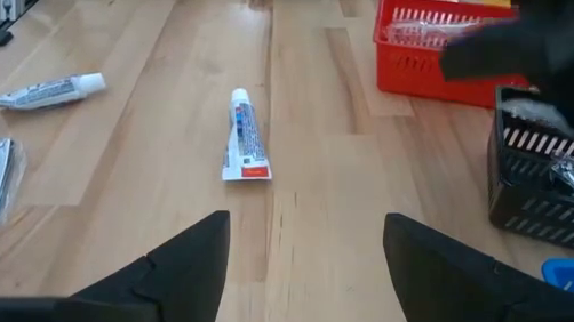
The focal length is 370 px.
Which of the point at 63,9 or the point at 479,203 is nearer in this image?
the point at 479,203

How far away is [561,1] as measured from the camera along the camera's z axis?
170 mm

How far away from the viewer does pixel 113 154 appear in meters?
0.301

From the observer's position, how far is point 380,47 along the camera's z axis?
0.332m

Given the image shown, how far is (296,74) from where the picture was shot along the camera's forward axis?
0.388 metres

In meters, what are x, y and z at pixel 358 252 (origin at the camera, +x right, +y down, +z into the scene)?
(0.046, 0.060, 0.243)

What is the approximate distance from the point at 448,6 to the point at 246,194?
0.298 m

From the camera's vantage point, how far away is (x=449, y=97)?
35.4cm

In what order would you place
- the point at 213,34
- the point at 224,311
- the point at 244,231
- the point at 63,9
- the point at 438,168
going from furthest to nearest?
1. the point at 63,9
2. the point at 213,34
3. the point at 438,168
4. the point at 244,231
5. the point at 224,311

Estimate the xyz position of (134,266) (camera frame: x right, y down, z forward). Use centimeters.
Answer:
(-2.9, 2.0, 6.9)

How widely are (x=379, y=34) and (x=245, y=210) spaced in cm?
20.2

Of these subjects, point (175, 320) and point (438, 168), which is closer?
point (175, 320)

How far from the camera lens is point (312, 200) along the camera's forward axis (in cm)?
27.2

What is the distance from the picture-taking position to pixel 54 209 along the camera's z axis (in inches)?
10.31

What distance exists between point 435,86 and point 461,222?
0.143m

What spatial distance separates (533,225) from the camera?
0.247m

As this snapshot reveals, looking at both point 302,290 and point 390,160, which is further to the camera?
point 390,160

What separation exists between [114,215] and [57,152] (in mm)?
93

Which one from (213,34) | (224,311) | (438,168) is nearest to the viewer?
(224,311)

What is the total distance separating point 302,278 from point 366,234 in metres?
0.055

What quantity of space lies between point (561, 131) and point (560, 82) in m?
0.103

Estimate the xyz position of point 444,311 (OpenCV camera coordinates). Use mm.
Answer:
(32, 31, 76)

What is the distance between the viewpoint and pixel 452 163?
301 millimetres
